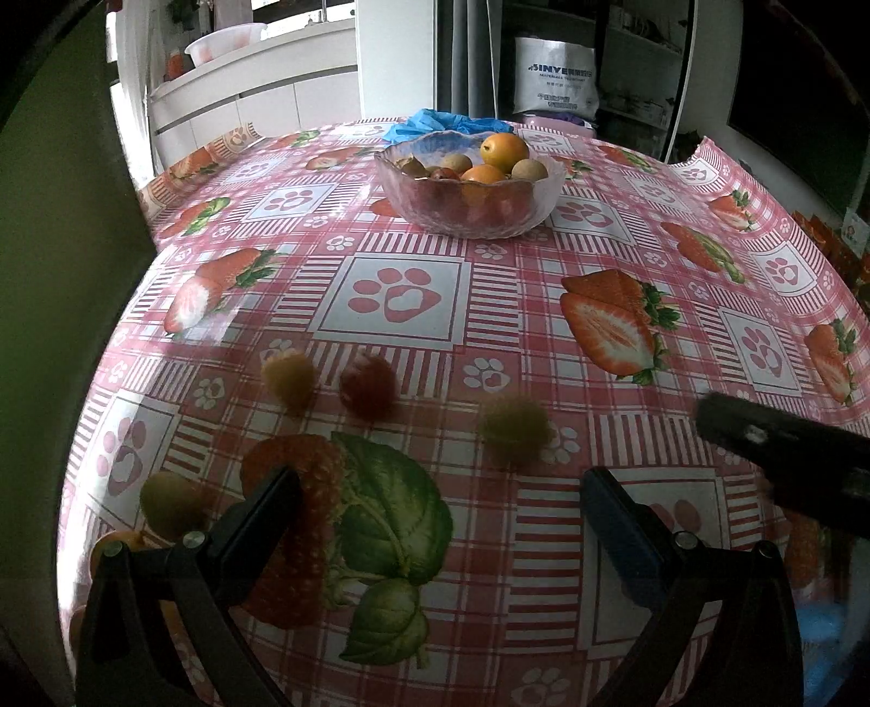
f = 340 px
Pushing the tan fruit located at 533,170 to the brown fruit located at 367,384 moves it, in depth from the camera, closer
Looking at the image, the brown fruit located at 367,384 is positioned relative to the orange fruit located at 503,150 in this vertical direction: down.
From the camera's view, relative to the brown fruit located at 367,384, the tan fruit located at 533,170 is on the right.
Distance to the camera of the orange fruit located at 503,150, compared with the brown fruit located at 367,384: farther.
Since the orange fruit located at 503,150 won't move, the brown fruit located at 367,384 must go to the right in the image to meet it.
